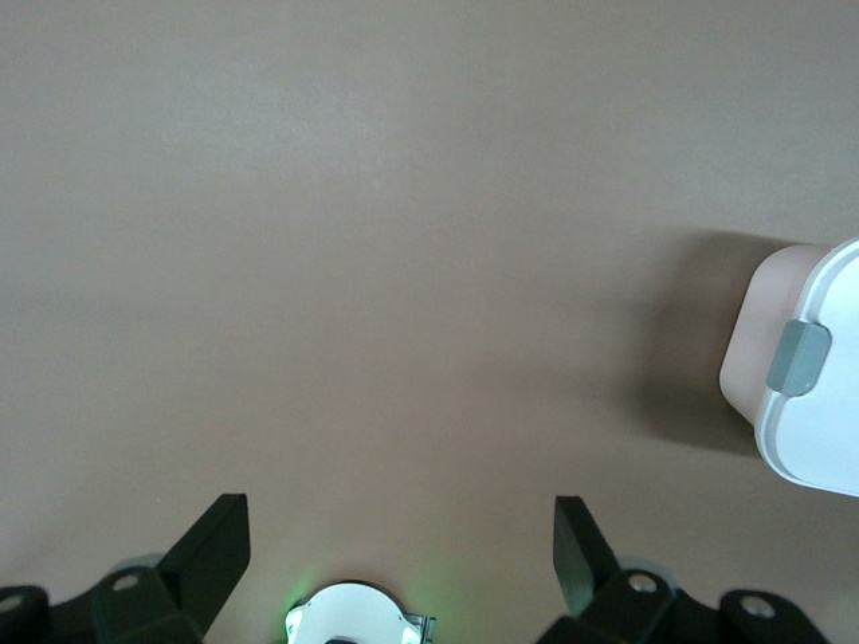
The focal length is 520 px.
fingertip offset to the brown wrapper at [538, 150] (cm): Not in frame.
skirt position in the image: Not in view.
